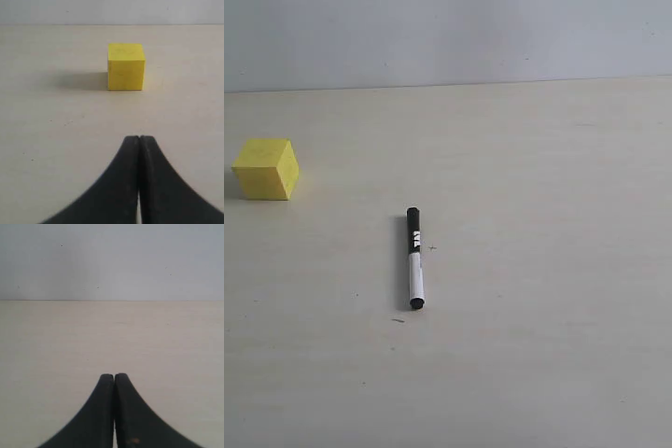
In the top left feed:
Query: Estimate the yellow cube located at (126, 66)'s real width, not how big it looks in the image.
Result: A gripper closing on the yellow cube located at (126, 66) needs an opening of about 5.9 cm.
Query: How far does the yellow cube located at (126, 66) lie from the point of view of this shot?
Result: The z-distance from the camera to the yellow cube located at (126, 66) is 41.0 cm.
